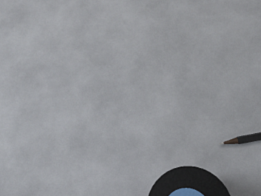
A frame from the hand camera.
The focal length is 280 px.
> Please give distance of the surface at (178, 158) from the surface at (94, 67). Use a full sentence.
From the surface at (178, 158) to the surface at (94, 67) it is 6.7 inches.
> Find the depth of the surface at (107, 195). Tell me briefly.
The scene depth at the surface at (107, 195) is 13.3 inches.
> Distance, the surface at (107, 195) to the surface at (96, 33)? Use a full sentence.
Measured point to point, the surface at (107, 195) and the surface at (96, 33) are 8.9 inches apart.
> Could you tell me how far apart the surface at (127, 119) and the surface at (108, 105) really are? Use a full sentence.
The 3D distance between the surface at (127, 119) and the surface at (108, 105) comes to 1.3 inches.
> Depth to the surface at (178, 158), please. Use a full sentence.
From where the picture was taken, the surface at (178, 158) is about 13.1 inches away.
